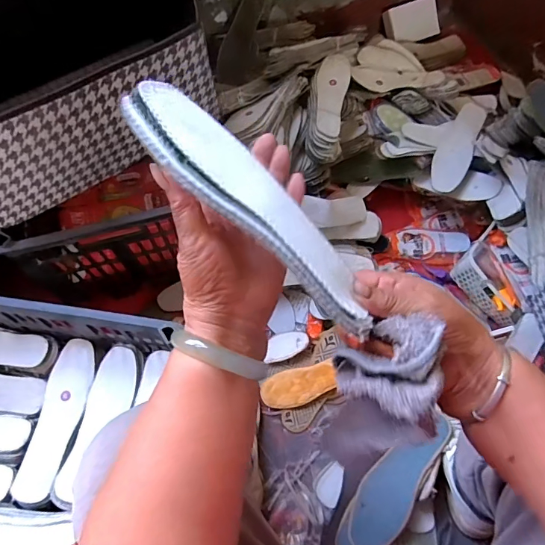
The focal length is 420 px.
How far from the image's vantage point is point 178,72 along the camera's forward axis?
61.7 centimetres

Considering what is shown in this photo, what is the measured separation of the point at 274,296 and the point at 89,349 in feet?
1.61

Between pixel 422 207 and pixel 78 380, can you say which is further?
pixel 422 207

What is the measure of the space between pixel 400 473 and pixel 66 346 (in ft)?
1.94

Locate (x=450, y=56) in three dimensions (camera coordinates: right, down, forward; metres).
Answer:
(0.527, -0.640, 1.243)

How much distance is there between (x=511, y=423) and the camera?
0.28 meters

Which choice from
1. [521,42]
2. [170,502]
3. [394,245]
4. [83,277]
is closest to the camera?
[170,502]

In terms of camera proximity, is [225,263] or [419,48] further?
[419,48]

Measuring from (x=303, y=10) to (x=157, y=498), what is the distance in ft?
3.92

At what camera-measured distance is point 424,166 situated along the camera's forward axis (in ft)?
2.94

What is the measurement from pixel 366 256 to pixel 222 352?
0.64 meters

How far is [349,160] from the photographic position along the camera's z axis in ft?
3.15

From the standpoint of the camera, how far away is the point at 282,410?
789 millimetres

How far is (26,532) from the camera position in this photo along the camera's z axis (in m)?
0.54

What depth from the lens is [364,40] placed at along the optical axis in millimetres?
1051

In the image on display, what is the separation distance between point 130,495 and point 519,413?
0.847 ft

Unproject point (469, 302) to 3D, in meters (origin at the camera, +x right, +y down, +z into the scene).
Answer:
(0.415, 0.064, 0.885)

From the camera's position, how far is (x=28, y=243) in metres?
0.67

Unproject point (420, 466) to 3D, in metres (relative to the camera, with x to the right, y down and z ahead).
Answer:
(0.245, 0.320, 0.693)

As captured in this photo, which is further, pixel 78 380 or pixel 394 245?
pixel 394 245

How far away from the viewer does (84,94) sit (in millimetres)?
561

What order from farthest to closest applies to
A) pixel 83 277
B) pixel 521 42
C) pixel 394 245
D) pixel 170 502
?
1. pixel 521 42
2. pixel 394 245
3. pixel 83 277
4. pixel 170 502

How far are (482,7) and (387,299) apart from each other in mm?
1338
